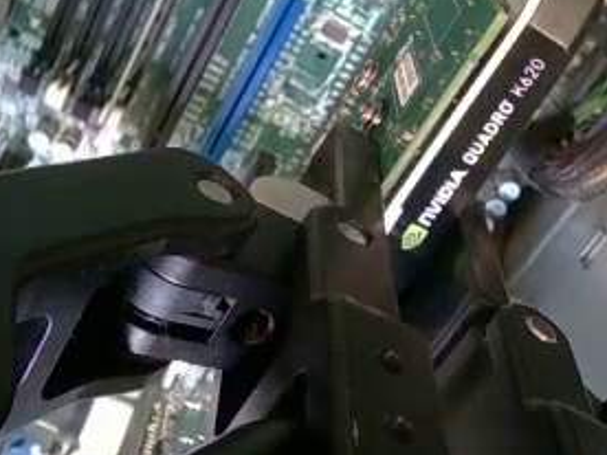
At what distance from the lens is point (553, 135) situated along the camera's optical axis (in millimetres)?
273

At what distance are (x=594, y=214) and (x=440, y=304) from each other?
0.608 ft

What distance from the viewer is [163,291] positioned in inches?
4.06

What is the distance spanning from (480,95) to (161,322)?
56 millimetres

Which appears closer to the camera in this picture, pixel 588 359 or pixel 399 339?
pixel 399 339

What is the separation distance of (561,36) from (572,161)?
138mm

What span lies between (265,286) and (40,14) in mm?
246

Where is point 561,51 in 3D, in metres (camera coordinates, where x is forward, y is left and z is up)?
(0.124, -0.037, 0.025)

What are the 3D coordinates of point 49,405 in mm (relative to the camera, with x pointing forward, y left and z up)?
(96, 27, -19)

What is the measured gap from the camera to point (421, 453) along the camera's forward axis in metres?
0.08

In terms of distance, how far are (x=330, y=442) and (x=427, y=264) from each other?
0.207 feet

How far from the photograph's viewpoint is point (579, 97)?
0.30m

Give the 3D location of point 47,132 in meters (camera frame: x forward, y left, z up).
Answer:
(0.342, 0.098, 0.036)

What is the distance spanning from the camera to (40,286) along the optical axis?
0.282ft

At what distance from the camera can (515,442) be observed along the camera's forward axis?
0.10 meters

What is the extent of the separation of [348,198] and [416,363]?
42 millimetres

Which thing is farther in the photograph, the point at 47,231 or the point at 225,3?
the point at 225,3

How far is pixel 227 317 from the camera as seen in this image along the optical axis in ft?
0.36

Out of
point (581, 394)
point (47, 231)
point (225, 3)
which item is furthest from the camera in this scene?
point (225, 3)

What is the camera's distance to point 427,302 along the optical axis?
13.5 cm

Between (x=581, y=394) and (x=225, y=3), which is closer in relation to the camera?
(x=581, y=394)

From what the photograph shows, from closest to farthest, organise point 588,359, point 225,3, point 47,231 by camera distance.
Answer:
point 47,231 → point 588,359 → point 225,3

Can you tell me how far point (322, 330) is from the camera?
0.09 m
